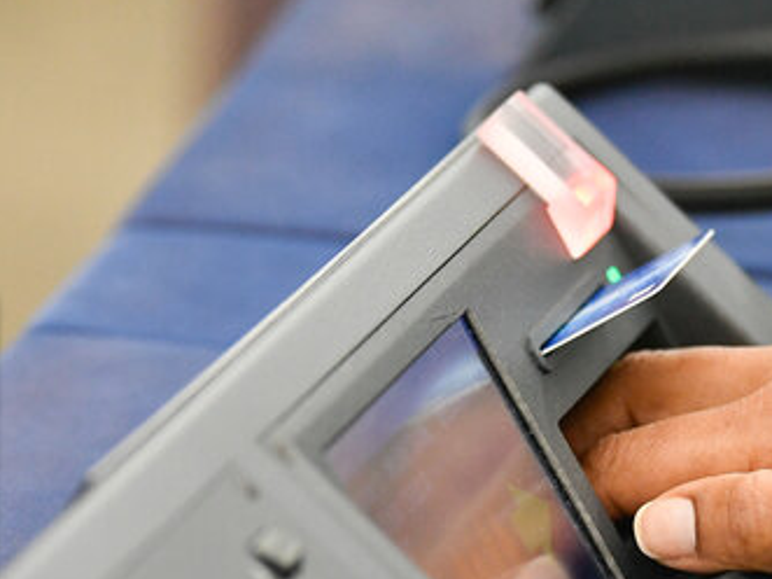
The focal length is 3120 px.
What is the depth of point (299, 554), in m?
0.819
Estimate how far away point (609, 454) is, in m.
0.961
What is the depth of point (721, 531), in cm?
93.4
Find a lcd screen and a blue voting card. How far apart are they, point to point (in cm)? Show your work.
Lcd screen: pixel (481, 512), depth ≈ 89.6 cm
Blue voting card: pixel (626, 293), depth ≈ 94.6 cm
Offset in the image plane ≈ 8.1 cm
Depth offset = 94.6 - 89.6 = 5.0 cm
Total distance = √(offset in the image plane² + depth offset²) = √(8.1² + 5.0²) = 9.5 cm
